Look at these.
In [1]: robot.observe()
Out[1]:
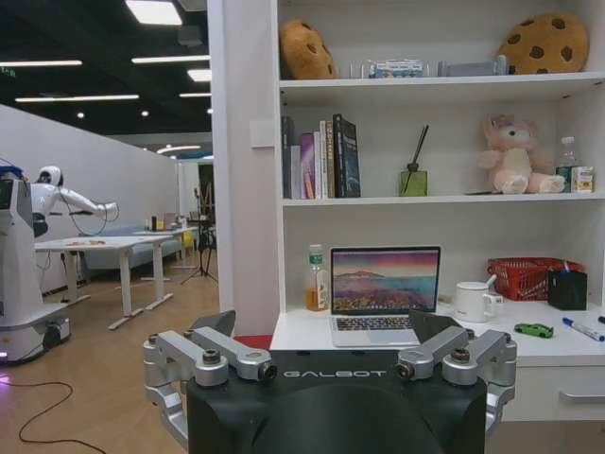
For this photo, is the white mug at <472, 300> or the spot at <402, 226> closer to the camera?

the white mug at <472, 300>

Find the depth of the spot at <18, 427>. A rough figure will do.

1.9 m

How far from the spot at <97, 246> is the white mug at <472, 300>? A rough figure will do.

3.3 m

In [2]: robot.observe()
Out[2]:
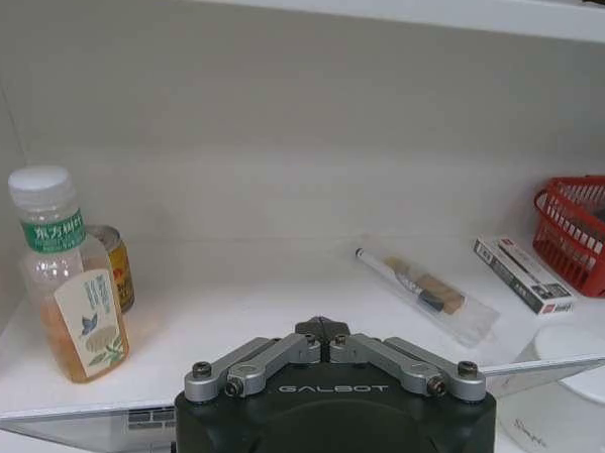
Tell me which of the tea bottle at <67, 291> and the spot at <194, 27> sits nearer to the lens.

the tea bottle at <67, 291>

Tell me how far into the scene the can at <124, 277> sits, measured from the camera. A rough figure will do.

0.4 m

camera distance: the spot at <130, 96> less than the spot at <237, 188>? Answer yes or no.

yes

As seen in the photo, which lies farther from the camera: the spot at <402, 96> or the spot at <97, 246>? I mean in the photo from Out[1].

the spot at <97, 246>

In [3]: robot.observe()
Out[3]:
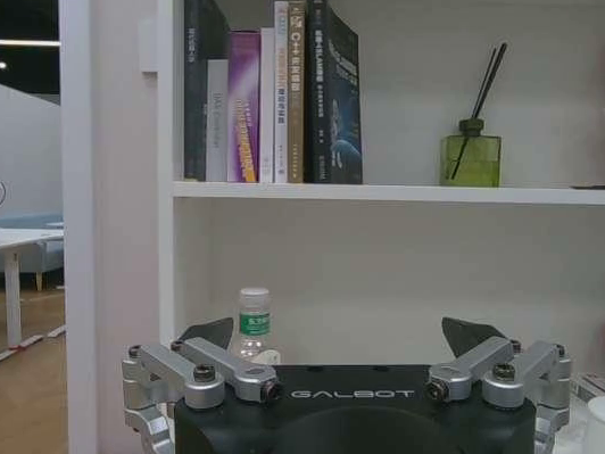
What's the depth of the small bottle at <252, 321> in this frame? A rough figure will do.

0.6 m

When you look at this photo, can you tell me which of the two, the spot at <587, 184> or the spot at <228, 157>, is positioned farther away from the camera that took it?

the spot at <587, 184>

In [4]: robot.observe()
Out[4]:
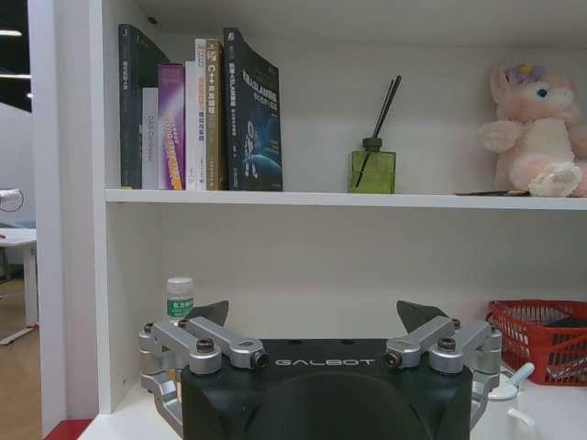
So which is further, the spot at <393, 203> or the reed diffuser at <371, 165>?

the reed diffuser at <371, 165>

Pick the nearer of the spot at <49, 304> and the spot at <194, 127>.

the spot at <194, 127>

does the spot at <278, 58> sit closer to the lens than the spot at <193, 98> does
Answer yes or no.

no

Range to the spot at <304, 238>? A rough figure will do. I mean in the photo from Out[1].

1.3 m

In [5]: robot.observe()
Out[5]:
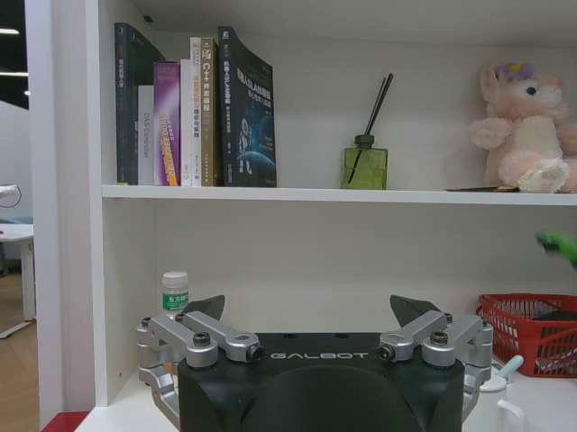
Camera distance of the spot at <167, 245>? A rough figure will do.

0.8 m

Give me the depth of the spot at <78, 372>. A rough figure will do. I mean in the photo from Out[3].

0.8 m

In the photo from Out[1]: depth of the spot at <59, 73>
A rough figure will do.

5.9 m

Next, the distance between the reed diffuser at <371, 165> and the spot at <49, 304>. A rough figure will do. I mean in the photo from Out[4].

0.7 m

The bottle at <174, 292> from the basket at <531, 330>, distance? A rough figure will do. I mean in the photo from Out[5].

0.6 m

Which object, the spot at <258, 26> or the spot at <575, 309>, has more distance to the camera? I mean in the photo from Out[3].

the spot at <575, 309>

